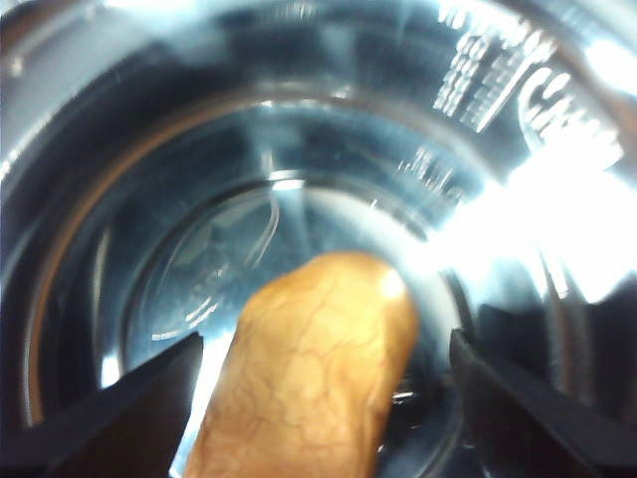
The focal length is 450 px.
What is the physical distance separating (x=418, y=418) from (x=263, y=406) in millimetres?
83

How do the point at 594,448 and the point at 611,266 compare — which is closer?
the point at 594,448

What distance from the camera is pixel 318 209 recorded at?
0.18 metres

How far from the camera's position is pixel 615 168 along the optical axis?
10.6 centimetres

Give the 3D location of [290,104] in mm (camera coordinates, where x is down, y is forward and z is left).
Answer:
(-47, 159, 13)

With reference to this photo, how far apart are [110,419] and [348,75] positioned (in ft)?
0.37

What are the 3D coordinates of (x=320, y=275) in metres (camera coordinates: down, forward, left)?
(0.010, 0.118, 0.002)

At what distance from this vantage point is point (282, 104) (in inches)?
6.27

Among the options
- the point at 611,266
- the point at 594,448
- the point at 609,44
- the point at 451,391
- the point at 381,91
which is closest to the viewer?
the point at 594,448

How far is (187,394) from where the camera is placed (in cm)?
11.2

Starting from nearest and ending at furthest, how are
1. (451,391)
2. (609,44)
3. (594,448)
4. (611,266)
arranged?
1. (594,448)
2. (609,44)
3. (611,266)
4. (451,391)

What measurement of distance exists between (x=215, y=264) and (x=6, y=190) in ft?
0.24

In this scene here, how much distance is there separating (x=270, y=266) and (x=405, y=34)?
0.10m

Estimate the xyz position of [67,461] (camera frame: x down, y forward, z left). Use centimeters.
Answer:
(3.4, 6.8, 3.9)

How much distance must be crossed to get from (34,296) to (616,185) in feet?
0.60

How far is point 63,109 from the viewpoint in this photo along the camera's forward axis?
0.438 feet

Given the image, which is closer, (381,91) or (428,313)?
(381,91)

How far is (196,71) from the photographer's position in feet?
0.46

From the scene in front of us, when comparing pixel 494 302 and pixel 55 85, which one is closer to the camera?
pixel 55 85

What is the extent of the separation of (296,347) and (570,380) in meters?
0.09

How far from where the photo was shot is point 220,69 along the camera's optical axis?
0.14 m

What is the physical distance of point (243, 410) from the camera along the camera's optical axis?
4.15 inches

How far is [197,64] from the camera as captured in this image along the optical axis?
0.14 metres
